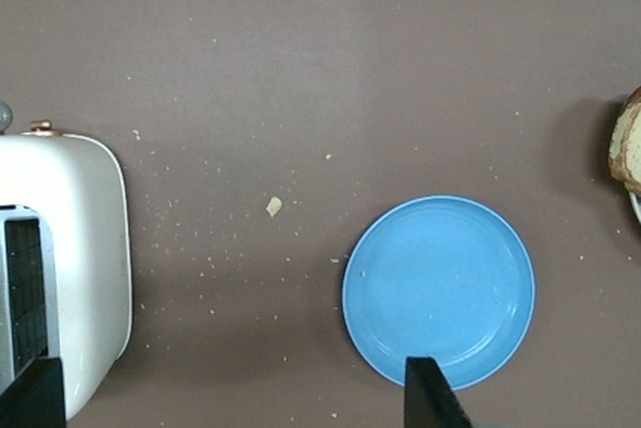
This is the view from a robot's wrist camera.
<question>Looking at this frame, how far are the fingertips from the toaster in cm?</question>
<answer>30.0 cm</answer>
